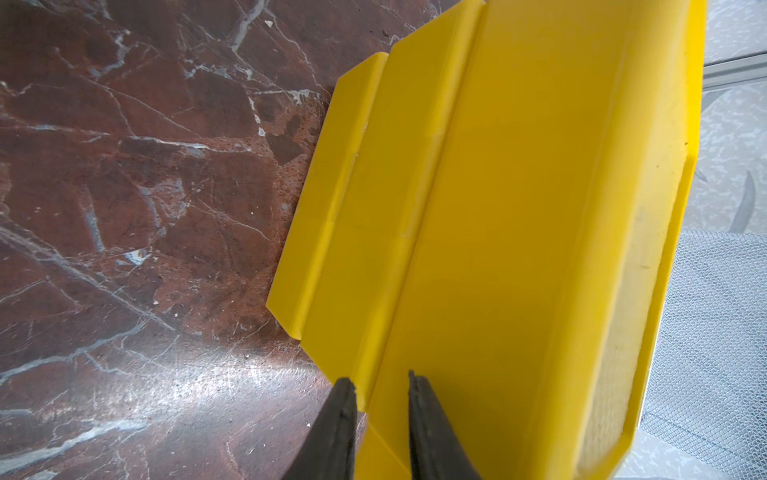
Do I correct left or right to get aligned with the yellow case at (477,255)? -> right
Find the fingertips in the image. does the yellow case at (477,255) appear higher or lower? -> higher
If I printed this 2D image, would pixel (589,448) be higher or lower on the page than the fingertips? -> lower
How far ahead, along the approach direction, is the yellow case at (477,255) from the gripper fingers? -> 0.021 metres
